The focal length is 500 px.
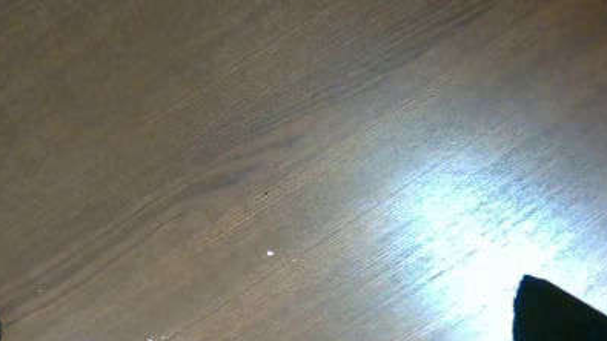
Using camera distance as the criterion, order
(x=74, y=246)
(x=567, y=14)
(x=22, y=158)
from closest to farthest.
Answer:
(x=22, y=158) < (x=74, y=246) < (x=567, y=14)

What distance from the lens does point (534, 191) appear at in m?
0.402

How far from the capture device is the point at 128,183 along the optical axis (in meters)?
0.333

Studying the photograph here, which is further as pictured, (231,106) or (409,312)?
(409,312)

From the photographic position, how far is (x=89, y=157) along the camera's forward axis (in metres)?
0.324

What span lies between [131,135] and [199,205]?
0.221 ft

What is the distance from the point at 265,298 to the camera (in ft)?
1.227

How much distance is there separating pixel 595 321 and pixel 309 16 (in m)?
0.286

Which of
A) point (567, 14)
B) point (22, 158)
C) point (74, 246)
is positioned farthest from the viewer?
point (567, 14)

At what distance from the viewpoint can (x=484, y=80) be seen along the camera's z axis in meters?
0.375

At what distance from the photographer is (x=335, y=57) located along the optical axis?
347 mm

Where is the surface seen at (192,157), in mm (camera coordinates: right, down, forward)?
(-77, -9, 340)

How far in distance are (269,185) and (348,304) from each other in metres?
0.111

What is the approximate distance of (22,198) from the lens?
319 millimetres

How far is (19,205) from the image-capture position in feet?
1.049

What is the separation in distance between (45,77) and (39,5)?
4.7 cm

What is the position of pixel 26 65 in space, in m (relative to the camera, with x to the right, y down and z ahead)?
(-0.181, -0.068, 0.302)

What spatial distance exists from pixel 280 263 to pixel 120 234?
0.381 feet

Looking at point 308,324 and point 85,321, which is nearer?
point 85,321

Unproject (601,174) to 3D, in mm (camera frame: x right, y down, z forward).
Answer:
(225, 2, 412)

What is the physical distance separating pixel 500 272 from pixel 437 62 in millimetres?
170

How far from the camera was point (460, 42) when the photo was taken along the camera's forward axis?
0.365m

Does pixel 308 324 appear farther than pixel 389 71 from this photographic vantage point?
Yes
